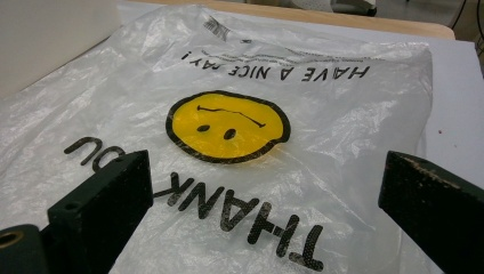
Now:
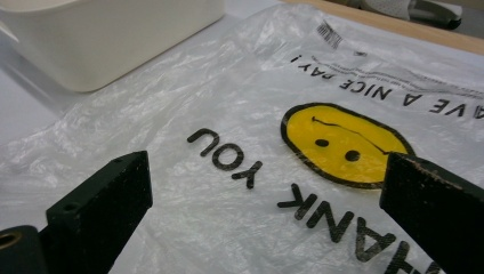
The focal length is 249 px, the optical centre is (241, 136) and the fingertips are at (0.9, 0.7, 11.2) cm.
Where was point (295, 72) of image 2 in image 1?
[186, 68]
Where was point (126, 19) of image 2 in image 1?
out of view
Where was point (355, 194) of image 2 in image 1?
[231, 169]
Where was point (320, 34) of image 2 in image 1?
[207, 29]
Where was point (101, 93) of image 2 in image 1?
out of view
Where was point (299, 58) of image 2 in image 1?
[190, 55]
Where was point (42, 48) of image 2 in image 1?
out of view
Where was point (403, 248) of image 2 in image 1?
[265, 209]
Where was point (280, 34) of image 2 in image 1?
[167, 35]
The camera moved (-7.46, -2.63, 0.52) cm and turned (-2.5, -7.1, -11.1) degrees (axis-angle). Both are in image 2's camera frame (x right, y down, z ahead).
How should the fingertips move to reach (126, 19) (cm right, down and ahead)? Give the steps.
Match in image 1: out of view, so can't triangulate
Estimated depth ≈ 25.7 cm
Right of the camera ≈ -12.1 cm
Down from the camera ≈ -12.2 cm
Offset = (right, down, depth) - fingertips = (-12.1, -12.2, 25.7) - (0.9, 0.7, 11.2) = (-13.0, -12.9, 14.5) cm
Is that point where the fingertips would close? no
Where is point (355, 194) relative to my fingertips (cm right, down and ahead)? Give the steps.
Match in image 1: (231, 169)
Lens distortion: small
Corrected for the turn = (231, 169) rotated by (2.5, 7.1, 11.1) degrees = (257, 159)
Shift in x = 257 - 355 = -98 px
Pixels from centre = 257 - 241 = 16 px
Depth = (focal length × move right - pixels from centre × move ahead) / shift = (249 × (-7.46) - 16 × 0.52) / (-98) = (-1857.54 - 8.32) / (-98) = -1865.86 / (-98) = 19.0 cm
Right of the camera = (x - centre x) × depth / focal length = (355 - 241) × 19.0 / 249 = 8.7 cm
Down from the camera = (y - centre y) × depth / focal length = (194 - 136) × 19.0 / 249 = 4.4 cm
Offset = (right, down, depth) - fingertips = (8.7, 4.4, 19.0) - (0.9, 0.7, 11.2) = (7.8, 3.7, 7.8) cm
Is that point where the fingertips would close? no
